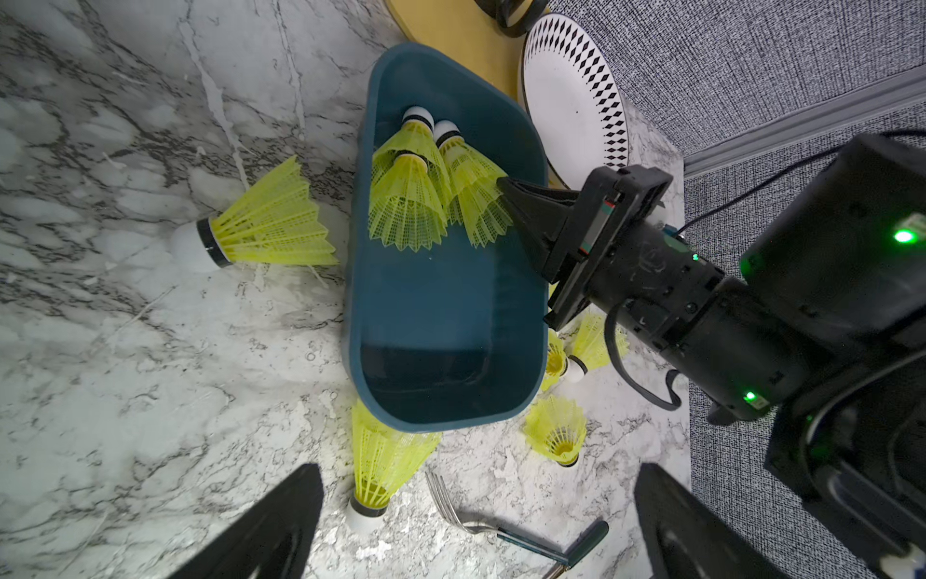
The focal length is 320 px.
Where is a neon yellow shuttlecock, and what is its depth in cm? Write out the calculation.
Pixel: (554, 427)
Endpoints: (526, 418), (584, 439)
Size in pixels = sqrt((584 - 526)^2 + (439 - 418)^2) = 62 px
True size ≈ 6.0 cm
Distance from the camera = focal length * true size / size in pixels = 320 * 6.0 / 62 = 31.0 cm
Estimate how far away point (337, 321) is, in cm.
23.5
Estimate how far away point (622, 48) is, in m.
0.50
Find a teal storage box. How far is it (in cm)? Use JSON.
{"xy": [445, 328], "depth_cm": 28.6}
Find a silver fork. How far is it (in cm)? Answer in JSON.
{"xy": [435, 483], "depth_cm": 27.1}
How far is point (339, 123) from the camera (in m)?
0.24
